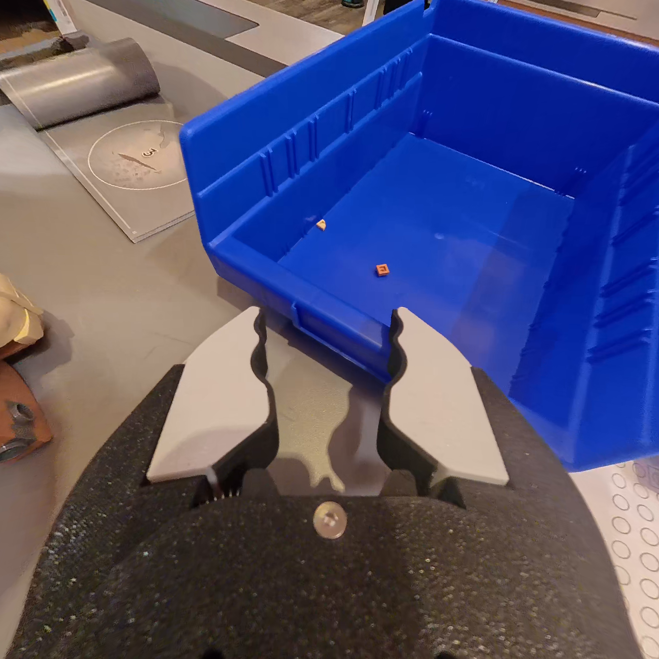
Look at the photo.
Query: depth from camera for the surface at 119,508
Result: 2.1 inches
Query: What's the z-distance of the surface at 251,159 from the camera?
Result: 5.9 inches
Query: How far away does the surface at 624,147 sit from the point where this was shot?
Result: 9.1 inches
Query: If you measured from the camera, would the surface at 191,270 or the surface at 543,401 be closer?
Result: the surface at 543,401
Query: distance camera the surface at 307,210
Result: 8.4 inches
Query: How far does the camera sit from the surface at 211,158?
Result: 5.1 inches
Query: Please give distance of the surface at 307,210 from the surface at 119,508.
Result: 8.0 inches
